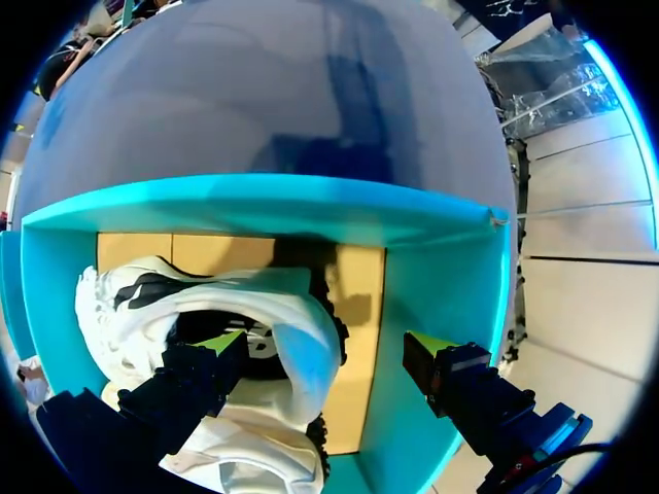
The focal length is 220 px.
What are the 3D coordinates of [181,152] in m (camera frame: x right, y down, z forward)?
(-0.162, -0.110, 0.183)

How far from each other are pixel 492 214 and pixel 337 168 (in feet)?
0.531

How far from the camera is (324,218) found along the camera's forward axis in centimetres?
8.9

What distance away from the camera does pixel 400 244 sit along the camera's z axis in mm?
166

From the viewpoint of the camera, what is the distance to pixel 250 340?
0.147 metres

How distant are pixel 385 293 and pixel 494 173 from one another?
24.6 cm

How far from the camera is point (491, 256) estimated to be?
0.247 ft

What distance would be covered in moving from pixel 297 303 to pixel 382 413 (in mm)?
156

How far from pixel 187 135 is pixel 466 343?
0.306 meters

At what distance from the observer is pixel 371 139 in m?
0.208

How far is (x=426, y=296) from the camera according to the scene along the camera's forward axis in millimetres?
130

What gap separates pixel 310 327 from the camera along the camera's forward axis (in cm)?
10.0

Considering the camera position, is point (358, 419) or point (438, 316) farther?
point (358, 419)

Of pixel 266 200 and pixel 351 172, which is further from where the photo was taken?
pixel 351 172

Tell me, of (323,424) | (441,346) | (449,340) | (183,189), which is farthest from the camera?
(323,424)

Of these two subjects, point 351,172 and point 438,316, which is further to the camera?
point 351,172

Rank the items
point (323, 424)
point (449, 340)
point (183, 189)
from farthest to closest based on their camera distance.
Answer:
point (323, 424), point (449, 340), point (183, 189)

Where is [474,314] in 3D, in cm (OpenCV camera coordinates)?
(7.0, 3.0, 8.4)

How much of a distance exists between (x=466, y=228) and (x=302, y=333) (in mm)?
88

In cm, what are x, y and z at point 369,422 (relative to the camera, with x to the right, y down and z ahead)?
(4.8, 19.7, 19.2)

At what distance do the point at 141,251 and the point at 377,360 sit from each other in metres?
0.278

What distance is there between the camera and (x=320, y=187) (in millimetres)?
61

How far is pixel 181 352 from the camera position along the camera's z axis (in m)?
0.067
